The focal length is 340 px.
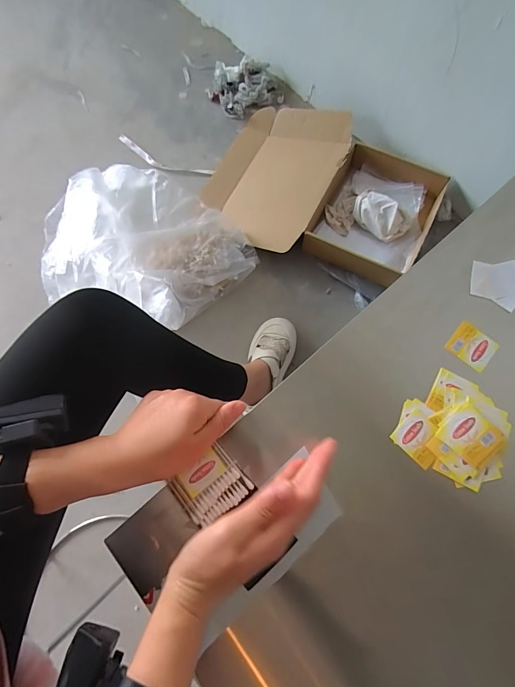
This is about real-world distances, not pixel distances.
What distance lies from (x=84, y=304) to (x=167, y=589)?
0.961 feet

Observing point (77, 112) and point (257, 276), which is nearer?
point (257, 276)

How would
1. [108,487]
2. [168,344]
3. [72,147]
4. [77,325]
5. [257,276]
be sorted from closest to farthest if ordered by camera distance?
[108,487] < [77,325] < [168,344] < [257,276] < [72,147]

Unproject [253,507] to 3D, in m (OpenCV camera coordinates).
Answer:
(-0.003, 0.119, 0.246)

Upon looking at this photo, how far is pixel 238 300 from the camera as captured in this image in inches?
34.71

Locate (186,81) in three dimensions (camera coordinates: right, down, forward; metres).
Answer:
(-0.211, -0.779, 1.010)

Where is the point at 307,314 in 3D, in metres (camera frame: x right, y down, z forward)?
(0.128, -0.074, 0.869)

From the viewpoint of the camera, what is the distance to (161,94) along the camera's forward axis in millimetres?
1041

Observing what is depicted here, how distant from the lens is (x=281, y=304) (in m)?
0.88

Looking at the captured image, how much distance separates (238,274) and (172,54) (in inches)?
31.50

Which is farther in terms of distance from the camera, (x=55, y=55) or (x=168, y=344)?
(x=55, y=55)

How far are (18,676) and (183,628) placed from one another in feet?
0.68

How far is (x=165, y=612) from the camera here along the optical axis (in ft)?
0.77

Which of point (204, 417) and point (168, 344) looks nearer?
point (204, 417)

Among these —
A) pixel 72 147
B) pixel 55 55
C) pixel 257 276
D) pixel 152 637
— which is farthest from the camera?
pixel 55 55

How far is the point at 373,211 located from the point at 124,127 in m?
0.76

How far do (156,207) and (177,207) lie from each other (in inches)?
2.11

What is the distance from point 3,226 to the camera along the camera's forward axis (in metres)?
0.94

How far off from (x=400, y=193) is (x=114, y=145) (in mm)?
830

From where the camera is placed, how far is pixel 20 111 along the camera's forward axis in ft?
3.30

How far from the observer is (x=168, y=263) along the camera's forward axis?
0.81 m

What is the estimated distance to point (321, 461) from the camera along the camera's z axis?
276mm

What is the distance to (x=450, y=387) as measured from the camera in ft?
1.12
